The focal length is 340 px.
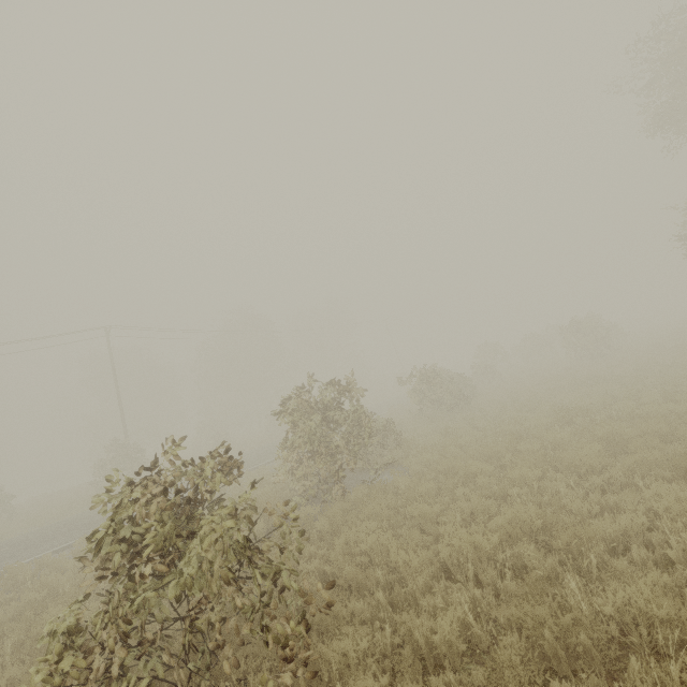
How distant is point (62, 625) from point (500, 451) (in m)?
9.36

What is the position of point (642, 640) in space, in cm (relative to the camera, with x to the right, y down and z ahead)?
(301, 299, 346)

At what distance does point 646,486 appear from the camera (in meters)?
5.94

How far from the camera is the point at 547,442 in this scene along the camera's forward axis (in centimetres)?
934

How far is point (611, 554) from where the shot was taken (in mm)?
4871

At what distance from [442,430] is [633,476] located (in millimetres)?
7638

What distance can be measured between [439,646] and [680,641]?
225 cm

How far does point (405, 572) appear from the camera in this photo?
16.8 feet

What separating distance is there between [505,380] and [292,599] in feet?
78.8

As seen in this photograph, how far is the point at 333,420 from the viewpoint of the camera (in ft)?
35.5

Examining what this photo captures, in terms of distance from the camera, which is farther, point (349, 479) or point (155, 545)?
point (349, 479)

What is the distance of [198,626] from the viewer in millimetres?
3797

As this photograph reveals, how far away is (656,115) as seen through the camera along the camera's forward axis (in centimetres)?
1798

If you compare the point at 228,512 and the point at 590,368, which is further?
the point at 590,368

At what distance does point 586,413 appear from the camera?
1081 centimetres

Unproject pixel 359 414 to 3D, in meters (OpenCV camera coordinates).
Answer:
(0.48, 2.20, 10.57)

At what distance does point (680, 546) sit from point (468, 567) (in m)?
2.63

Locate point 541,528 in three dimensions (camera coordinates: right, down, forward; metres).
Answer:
(3.17, 2.96, 5.50)

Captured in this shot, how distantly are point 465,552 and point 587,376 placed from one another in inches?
673

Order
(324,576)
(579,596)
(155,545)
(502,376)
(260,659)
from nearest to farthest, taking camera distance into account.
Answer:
(579,596) → (155,545) → (260,659) → (324,576) → (502,376)

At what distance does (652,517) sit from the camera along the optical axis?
501 centimetres

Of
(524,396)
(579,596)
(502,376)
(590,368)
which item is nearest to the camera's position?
(579,596)

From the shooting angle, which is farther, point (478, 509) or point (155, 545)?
point (478, 509)
